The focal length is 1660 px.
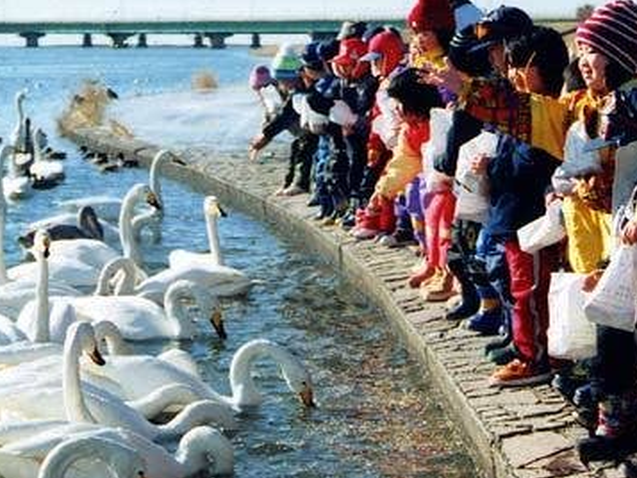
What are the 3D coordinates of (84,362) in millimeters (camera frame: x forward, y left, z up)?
(8561, 1191, -632)

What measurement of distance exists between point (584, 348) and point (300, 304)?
20.7 feet

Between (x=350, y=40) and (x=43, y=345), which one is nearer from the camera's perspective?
(x=43, y=345)

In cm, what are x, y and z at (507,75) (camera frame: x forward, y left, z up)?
(787, -90, 78)

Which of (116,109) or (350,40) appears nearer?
(350,40)

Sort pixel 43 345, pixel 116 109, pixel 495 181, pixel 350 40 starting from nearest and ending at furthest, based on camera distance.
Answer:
pixel 495 181
pixel 43 345
pixel 350 40
pixel 116 109

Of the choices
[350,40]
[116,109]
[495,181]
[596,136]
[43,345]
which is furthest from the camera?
[116,109]

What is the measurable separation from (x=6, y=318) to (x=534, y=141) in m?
4.68

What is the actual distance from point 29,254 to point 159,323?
436 cm

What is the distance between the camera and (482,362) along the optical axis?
26.5 ft

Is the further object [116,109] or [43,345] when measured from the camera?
[116,109]

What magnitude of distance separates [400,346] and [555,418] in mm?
3327

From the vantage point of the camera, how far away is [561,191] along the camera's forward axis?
6498 millimetres

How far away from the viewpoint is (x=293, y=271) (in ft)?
45.3

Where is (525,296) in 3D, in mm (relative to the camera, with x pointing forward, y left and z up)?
(7314, -918, -258)

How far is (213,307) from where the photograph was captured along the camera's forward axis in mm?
10960

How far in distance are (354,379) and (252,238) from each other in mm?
6802

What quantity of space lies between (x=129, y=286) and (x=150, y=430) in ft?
14.2

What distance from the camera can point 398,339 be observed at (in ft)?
33.6

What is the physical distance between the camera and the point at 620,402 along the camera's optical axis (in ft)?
19.9

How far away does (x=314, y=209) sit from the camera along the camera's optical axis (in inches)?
616

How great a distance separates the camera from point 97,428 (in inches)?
283

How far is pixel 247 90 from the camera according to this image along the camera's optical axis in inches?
1734
